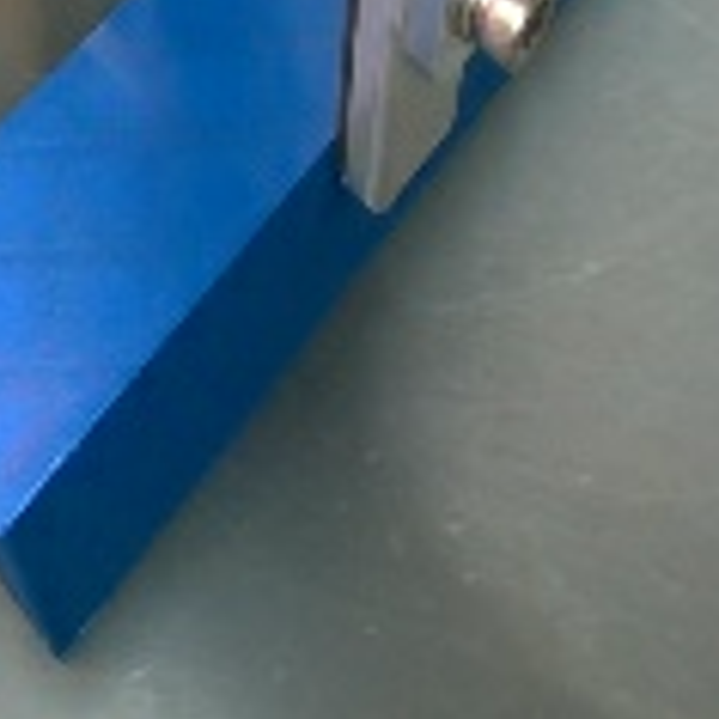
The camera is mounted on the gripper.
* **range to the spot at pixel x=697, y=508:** 0.157 m.
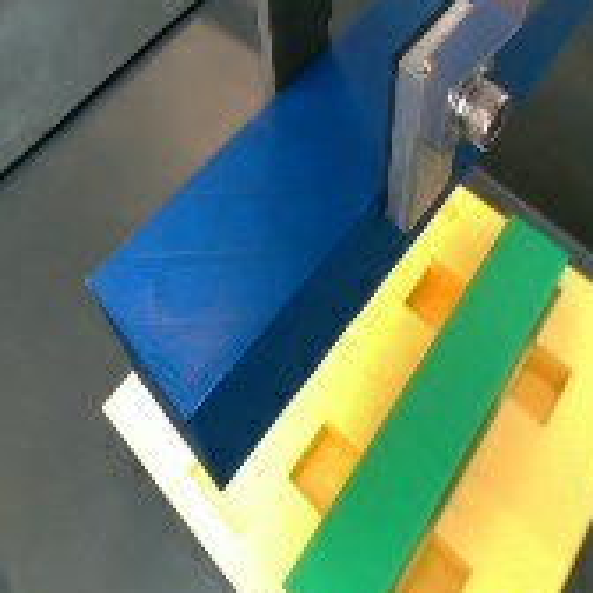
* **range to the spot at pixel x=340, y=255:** 0.128 m.
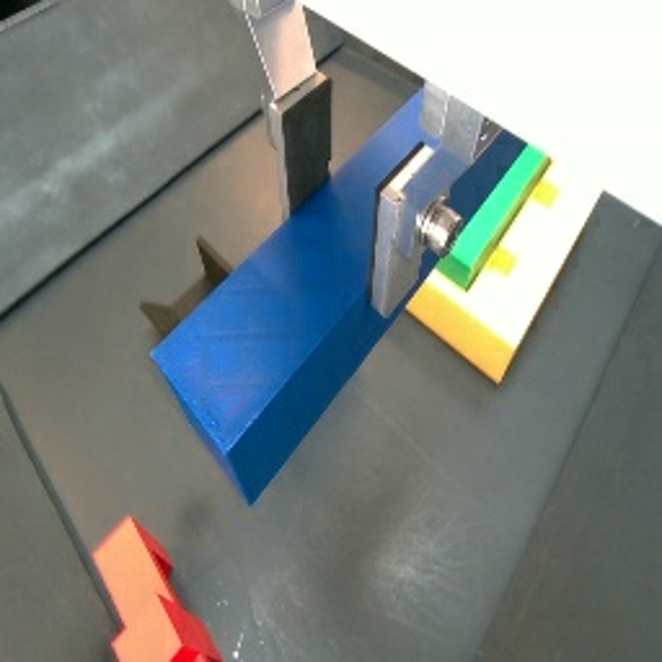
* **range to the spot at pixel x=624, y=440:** 0.349 m.
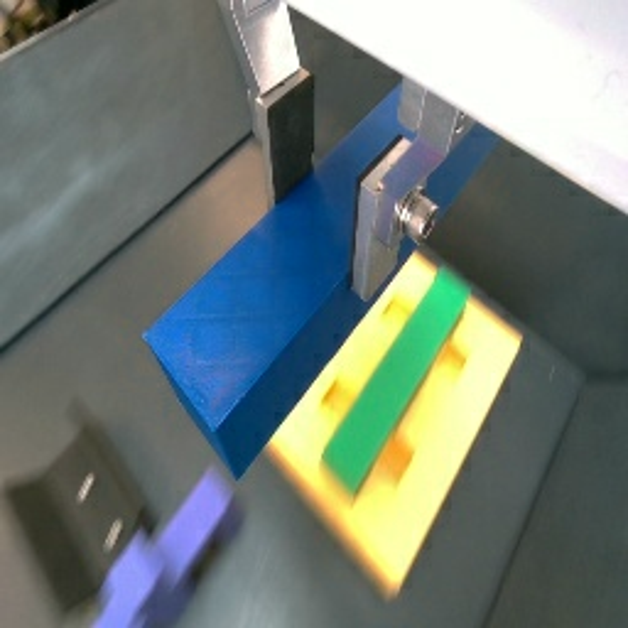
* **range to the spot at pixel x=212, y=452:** 0.411 m.
